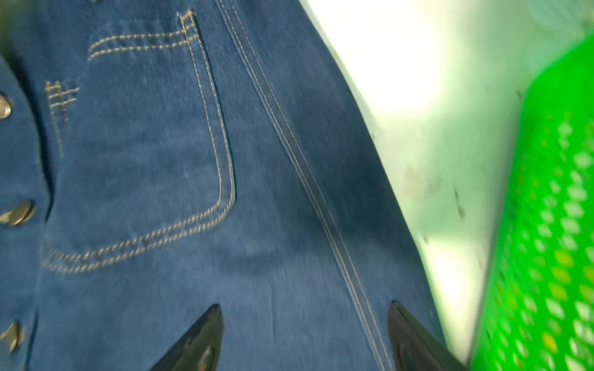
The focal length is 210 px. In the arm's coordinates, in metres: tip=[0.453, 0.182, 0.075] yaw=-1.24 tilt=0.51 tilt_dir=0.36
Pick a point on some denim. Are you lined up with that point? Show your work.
Denim: at (199, 170)
Going straight down, the gripper lands at: (300, 272)
Offset right in the image ~ -0.068 m
Offset up in the image ~ 0.067 m
Image right, in the arm's axes = (cos(yaw), sin(yaw)) = (cos(-1.24), sin(-1.24)) = (0.325, -0.946)
Image up, in the arm's axes = (-sin(yaw), cos(yaw)) = (0.946, 0.325)
Move = offset right * image right + offset up * image up = -0.068 * (0.325, -0.946) + 0.067 * (0.946, 0.325) = (0.041, 0.086) m
Goal = tip + move = (0.453, 0.182) + (0.041, 0.086) = (0.494, 0.268) m
Distance to move = sqrt(0.041**2 + 0.086**2) = 0.095 m
Lined up (within 0.02 m)? 0.095 >= 0.02, so no
